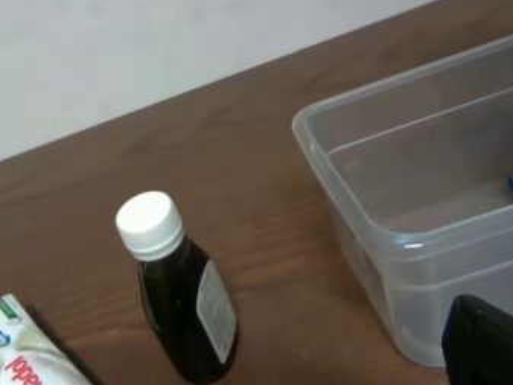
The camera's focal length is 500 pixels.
Pick the item nearer the photo's left edge: the white cap located at (x=151, y=225) or the white Panadol packet located at (x=37, y=376)?
the white Panadol packet
Cropping in from just one edge, from which edge, top or bottom, would the white cap located at (x=151, y=225) survive longer than the white Panadol packet located at (x=37, y=376)?
bottom
Would the claim 'the white cap located at (x=151, y=225) sits to the left of the white Panadol packet located at (x=37, y=376) from the camera's view' be accurate?
no
